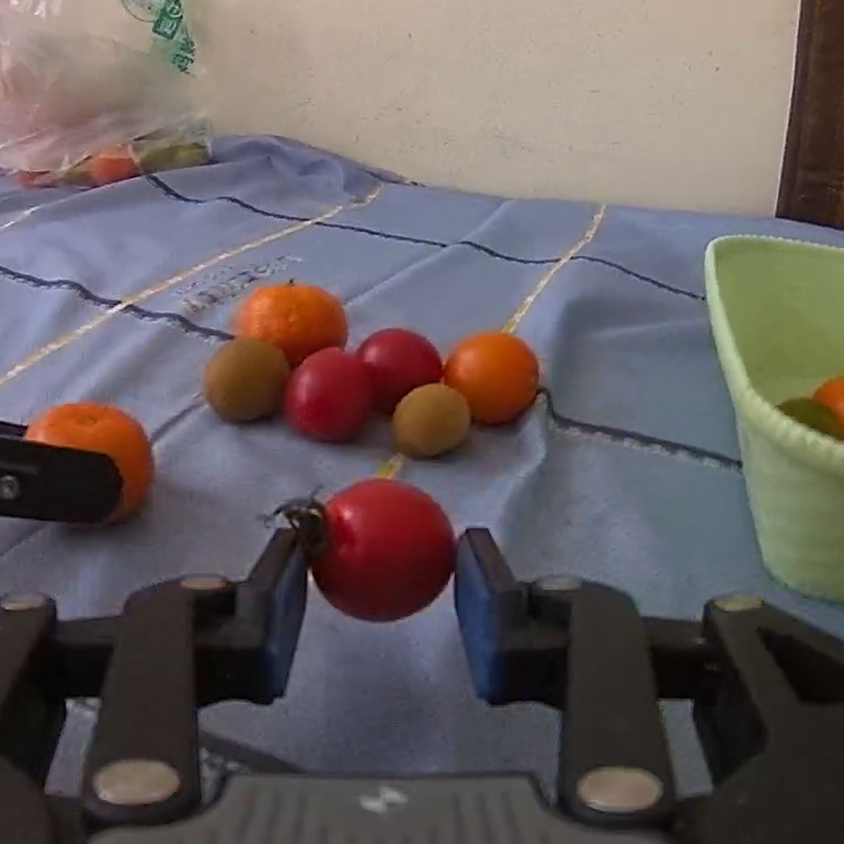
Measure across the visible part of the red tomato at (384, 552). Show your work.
Real size ≈ 2.5 cm
Edge pixels: (371, 621), (398, 480)
Size in the image = sqrt((398 - 371)^2 + (621 - 480)^2) = 144 px
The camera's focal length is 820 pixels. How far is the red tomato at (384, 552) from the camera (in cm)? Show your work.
Depth = focal length * real size / size in the image = 820 * 2.5 / 144 = 14.2 cm
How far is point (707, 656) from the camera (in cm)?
8.4
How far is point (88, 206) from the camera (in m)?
0.503
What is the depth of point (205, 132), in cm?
62.0
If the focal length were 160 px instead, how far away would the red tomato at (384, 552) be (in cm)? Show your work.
Depth = focal length * real size / size in the image = 160 * 2.5 / 144 = 2.8 cm
